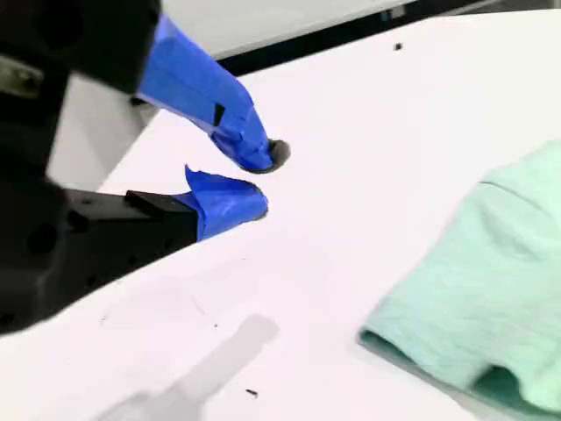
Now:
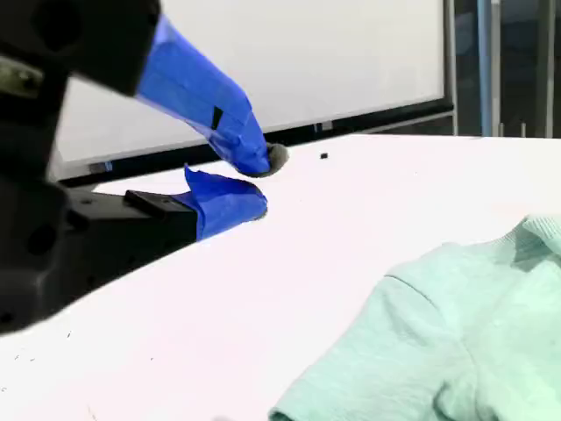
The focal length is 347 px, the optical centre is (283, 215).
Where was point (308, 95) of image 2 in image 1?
out of view
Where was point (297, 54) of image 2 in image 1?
out of view
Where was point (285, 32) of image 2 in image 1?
out of view
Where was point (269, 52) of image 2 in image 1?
out of view
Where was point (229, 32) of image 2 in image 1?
out of view
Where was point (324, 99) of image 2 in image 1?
out of view
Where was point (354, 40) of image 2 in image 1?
out of view
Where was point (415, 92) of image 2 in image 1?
out of view
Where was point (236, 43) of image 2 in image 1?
out of view
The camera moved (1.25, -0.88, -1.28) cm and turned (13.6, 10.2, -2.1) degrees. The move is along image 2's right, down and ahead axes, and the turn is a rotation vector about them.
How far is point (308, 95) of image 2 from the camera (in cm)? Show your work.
Match in image 1: out of view, so can't triangulate
Depth ≈ 57.3 cm
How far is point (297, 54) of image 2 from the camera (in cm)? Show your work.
Match in image 1: out of view, so can't triangulate
Depth ≈ 55.3 cm
